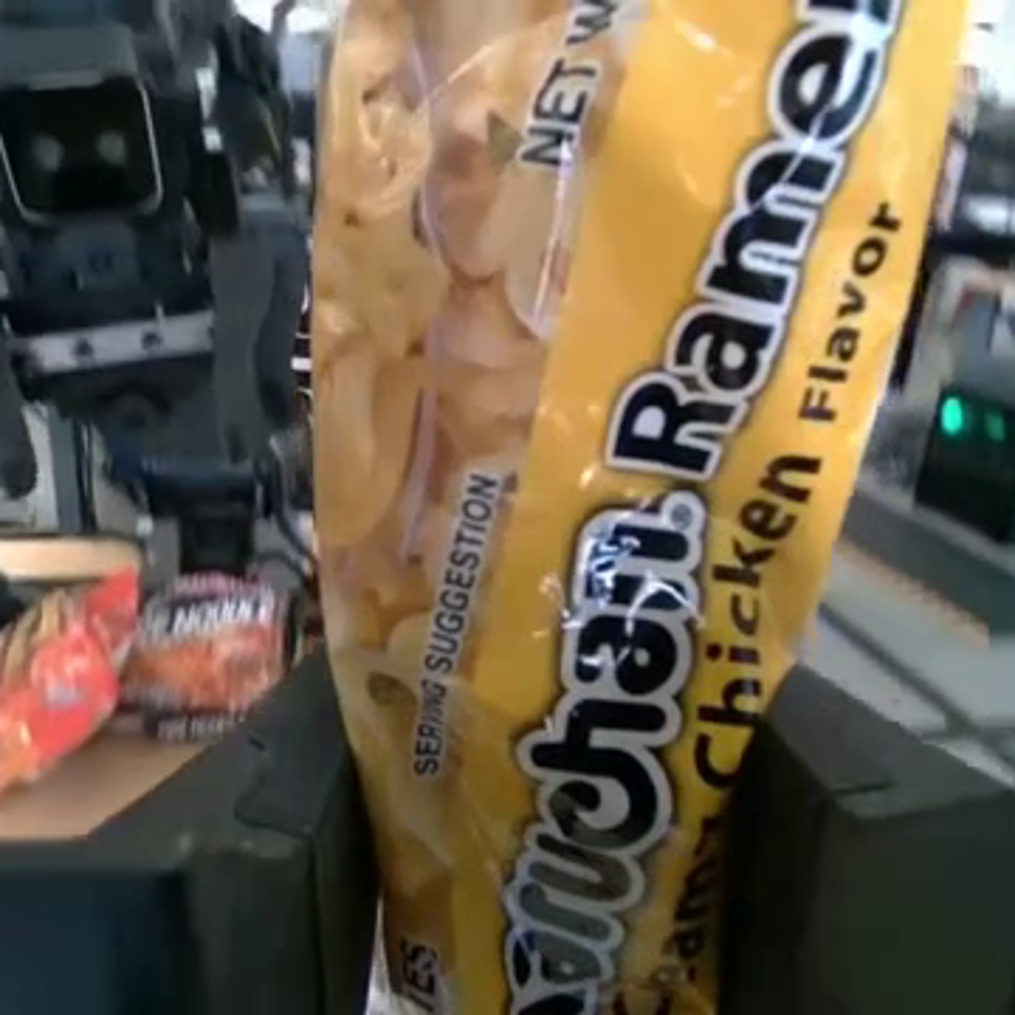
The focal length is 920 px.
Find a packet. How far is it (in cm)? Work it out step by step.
Pixel: (531, 819)
Edge pixels: (317, 507), (847, 507)
Size in pixels = 847 - 317 = 530 px
True size ≈ 4.0 cm
Distance = focal length · true size / size in pixels = 920 · 4.0 / 530 = 6.9 cm
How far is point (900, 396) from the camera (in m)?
3.845
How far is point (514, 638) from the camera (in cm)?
6.7
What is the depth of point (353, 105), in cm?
7.2
